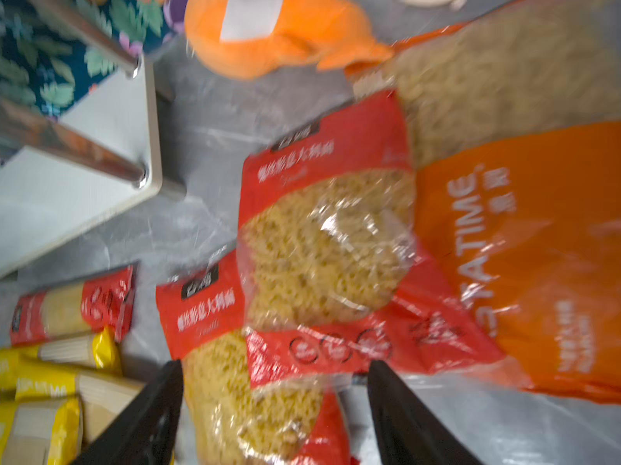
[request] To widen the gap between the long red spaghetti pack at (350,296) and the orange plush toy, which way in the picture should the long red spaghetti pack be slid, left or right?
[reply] Right.
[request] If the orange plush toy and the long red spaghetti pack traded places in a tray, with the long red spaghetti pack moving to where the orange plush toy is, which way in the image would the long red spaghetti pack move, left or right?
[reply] Left.
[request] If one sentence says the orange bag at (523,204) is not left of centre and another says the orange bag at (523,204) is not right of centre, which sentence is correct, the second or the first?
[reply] The first.
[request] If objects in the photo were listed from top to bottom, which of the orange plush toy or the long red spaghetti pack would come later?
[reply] The long red spaghetti pack.
